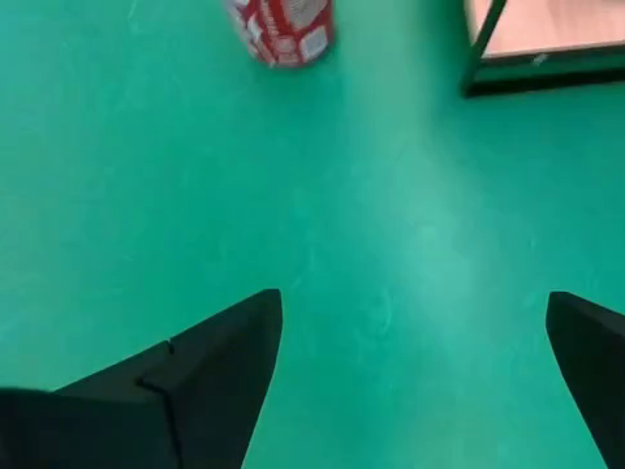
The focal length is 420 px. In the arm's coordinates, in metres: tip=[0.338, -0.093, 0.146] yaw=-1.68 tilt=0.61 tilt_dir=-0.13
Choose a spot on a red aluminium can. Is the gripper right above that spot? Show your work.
Red aluminium can: at (284, 26)
Where the gripper would land: (391, 329)
Offset right in the image ≈ -0.060 m
Offset up in the image ≈ 0.159 m
Image right, in the arm's axes = (cos(yaw), sin(yaw)) = (cos(-1.68), sin(-1.68)) = (-0.109, -0.994)
Image up, in the arm's axes = (-sin(yaw), cos(yaw)) = (0.994, -0.109)
Move = offset right * image right + offset up * image up = -0.060 * (-0.109, -0.994) + 0.159 * (0.994, -0.109) = (0.165, 0.042) m
New position = tip + move = (0.338, -0.093) + (0.165, 0.042) = (0.503, -0.051) m
Length of the move = sqrt(0.165^2 + 0.042^2) = 0.170 m
Lined up (within 0.02 m)? 0.170 >= 0.02, so no
